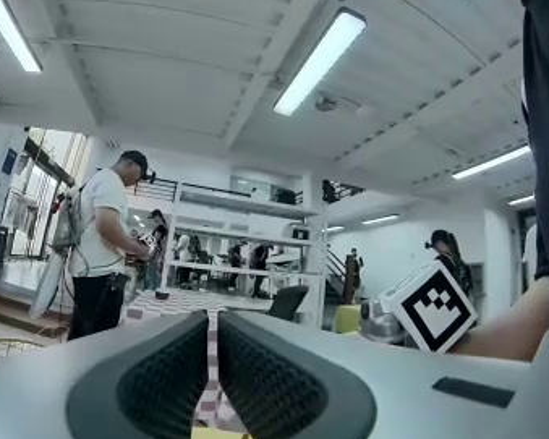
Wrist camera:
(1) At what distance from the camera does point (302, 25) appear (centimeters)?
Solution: 164.3 centimeters
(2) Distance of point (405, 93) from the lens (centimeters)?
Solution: 269.4 centimeters
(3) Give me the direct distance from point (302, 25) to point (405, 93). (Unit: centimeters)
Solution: 171.8 centimeters
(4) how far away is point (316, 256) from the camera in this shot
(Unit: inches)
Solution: 156.9 inches
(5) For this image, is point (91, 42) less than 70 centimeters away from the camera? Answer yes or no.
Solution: No
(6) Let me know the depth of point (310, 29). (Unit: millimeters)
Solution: 1891 millimeters
